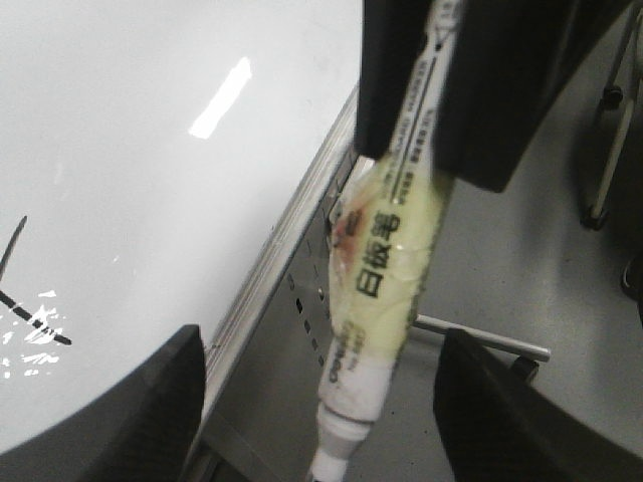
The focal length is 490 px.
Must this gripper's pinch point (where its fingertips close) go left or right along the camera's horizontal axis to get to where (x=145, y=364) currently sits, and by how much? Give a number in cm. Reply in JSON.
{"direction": "left", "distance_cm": 3.2}

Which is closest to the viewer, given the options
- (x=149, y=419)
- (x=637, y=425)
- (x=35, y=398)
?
(x=149, y=419)

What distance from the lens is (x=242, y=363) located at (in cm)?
28.2

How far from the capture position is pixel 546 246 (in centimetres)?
125.0

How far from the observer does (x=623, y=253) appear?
1.216 metres

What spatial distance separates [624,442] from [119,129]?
1112 mm

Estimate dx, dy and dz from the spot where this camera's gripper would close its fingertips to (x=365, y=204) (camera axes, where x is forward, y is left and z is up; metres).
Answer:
(0.004, -0.011, 0.037)

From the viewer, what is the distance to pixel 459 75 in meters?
0.100

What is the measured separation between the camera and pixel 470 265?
123.9 cm

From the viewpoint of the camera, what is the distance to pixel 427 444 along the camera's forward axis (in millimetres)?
1028

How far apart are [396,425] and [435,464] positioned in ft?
0.346

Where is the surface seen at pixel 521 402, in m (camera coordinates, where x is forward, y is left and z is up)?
(0.083, -0.033, -0.030)

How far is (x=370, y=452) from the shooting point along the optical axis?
3.398 ft

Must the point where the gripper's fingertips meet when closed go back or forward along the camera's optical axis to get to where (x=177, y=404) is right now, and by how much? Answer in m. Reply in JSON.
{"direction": "back", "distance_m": 0.024}

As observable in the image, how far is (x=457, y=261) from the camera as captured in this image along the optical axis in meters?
1.252

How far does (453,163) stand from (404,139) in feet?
0.042

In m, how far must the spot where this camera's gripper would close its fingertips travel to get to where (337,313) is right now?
0.015

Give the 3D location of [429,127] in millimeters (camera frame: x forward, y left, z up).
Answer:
(107, -23, 20)

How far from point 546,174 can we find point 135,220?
1356mm

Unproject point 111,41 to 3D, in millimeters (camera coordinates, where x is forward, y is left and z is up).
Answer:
(252, 106, 90)

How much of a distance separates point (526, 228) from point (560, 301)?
21.1 cm

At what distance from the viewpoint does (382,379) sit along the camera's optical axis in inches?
4.73

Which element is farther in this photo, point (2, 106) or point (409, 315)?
point (2, 106)

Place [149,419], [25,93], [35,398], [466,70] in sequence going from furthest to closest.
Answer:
[25,93] → [35,398] → [466,70] → [149,419]

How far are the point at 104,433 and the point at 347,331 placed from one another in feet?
0.210

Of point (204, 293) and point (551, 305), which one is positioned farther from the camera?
point (551, 305)
